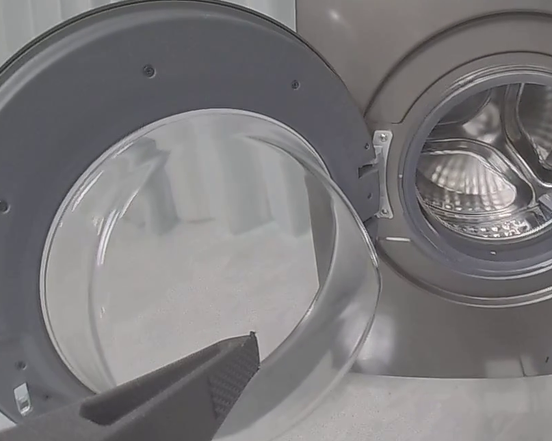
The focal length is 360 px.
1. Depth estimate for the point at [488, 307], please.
roughly 50.8cm
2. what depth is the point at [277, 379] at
roughly 41.3cm
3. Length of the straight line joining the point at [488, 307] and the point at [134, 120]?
roughly 55.0cm
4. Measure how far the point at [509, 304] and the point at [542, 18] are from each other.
roughly 44.7cm
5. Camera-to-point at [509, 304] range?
roughly 49.3cm
